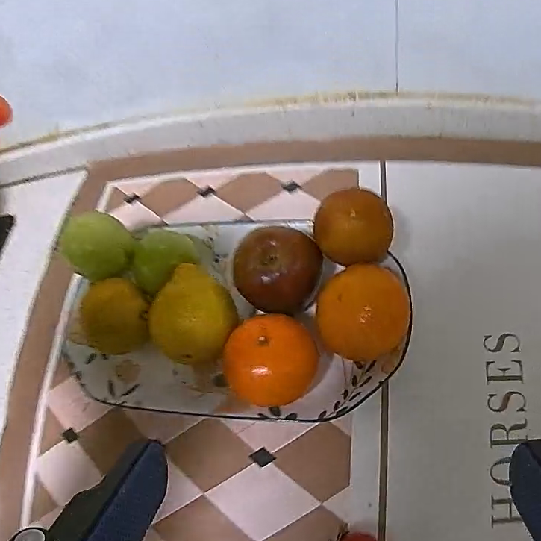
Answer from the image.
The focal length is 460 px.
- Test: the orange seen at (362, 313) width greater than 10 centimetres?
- no
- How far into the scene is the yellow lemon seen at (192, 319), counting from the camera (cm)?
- 29.0 centimetres
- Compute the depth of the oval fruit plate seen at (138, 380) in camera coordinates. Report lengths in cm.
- 32.9 centimetres
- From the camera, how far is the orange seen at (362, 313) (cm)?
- 28.4 centimetres
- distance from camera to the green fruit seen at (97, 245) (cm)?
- 31.6 centimetres
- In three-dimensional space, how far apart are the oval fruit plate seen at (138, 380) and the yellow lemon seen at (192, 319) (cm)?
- 8.4 centimetres
